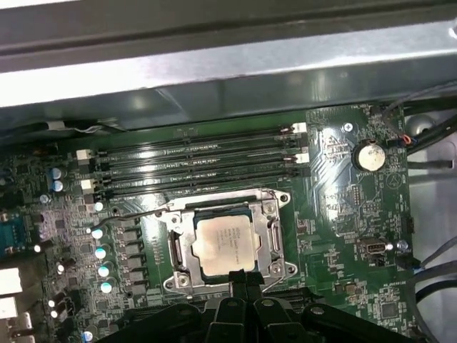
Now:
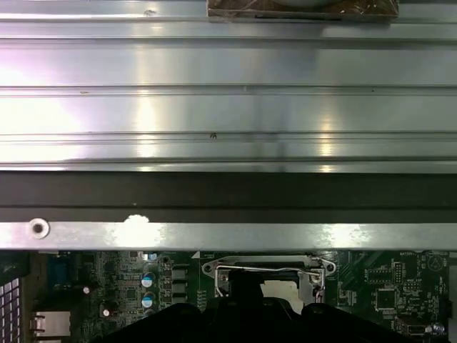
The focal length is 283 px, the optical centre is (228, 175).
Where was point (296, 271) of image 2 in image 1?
[247, 205]
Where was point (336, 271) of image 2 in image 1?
[291, 201]
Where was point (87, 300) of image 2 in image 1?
[42, 258]
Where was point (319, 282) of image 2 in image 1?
[273, 214]
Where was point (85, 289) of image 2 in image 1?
[36, 246]
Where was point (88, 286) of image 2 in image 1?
[41, 245]
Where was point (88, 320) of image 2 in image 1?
[48, 279]
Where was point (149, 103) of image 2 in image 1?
hidden
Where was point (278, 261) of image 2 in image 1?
[229, 198]
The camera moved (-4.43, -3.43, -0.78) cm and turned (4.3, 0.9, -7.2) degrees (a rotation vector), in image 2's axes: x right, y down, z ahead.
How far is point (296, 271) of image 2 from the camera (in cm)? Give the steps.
Match in image 1: (247, 205)
Lens distortion: small
Without the rotation = (247, 205) rotated by (-4.3, -0.9, 7.2) degrees = (237, 229)
Shift in x = 237 − 296 = -59 px
Pixels from centre = 237 − 228 = 9 px
Depth = (focal length × move right − pixels from centre × move ahead) ÷ shift = (283 × (-4.43) − 9 × (-0.78)) ÷ (-59) = (-1253.69 − (-7.02)) ÷ (-59) = -1246.67 ÷ (-59) = 21.1 cm
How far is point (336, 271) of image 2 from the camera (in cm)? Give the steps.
Match in image 1: (291, 201)
Lens distortion: small
Without the rotation = (291, 201) rotated by (-4.3, -0.9, 7.2) degrees = (282, 230)
Shift in x = 282 − 336 = -54 px
Pixels from centre = 282 − 228 = 54 px
Depth = (focal length × move right − pixels from centre × move ahead) ÷ shift = (283 × (-4.43) − 54 × (-0.78)) ÷ (-54) = (-1253.69 − (-42.12)) ÷ (-54) = -1211.57 ÷ (-54) = 22.4 cm
